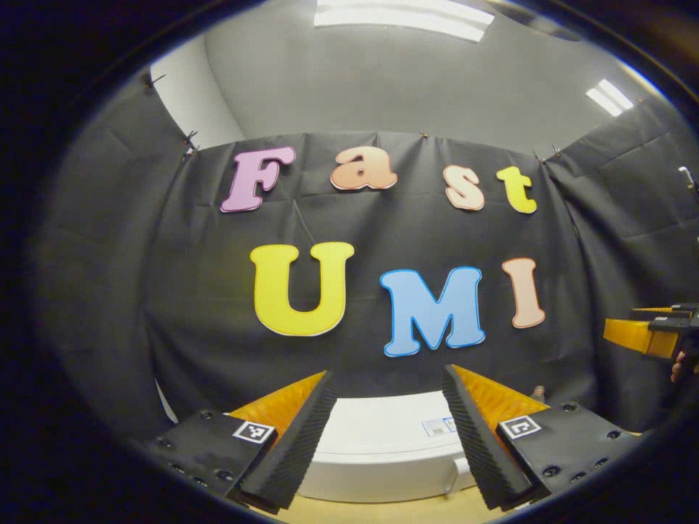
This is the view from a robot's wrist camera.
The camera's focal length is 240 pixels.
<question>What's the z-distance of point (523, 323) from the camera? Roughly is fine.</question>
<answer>68 centimetres, roughly.</answer>
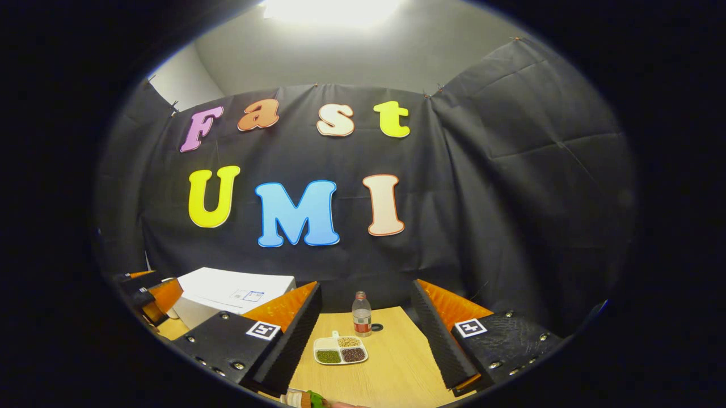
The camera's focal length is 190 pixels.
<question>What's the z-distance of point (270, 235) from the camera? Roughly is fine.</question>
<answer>68 centimetres, roughly.</answer>
